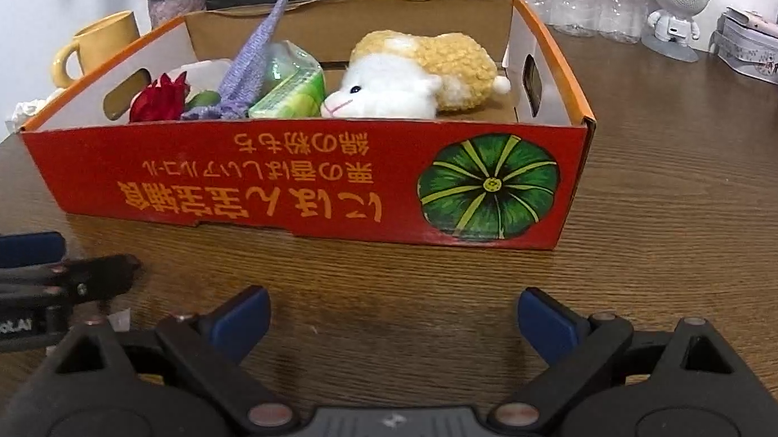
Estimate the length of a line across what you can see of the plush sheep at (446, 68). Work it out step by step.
Real span ≈ 9.1 cm
Edge pixels: (376, 31), (492, 93)
Span in the image = √((492 − 376)² + (93 − 31)²) = 132 px
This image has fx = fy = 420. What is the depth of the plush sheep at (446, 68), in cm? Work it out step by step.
Depth = focal length × real span ÷ span in the image = 420 × 9.1 ÷ 132 = 29.0 cm
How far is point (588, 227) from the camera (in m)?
0.206
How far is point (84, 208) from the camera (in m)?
0.226
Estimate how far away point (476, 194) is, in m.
0.175
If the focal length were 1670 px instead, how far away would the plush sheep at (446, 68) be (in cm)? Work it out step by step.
Depth = focal length × real span ÷ span in the image = 1670 × 9.1 ÷ 132 = 115.1 cm
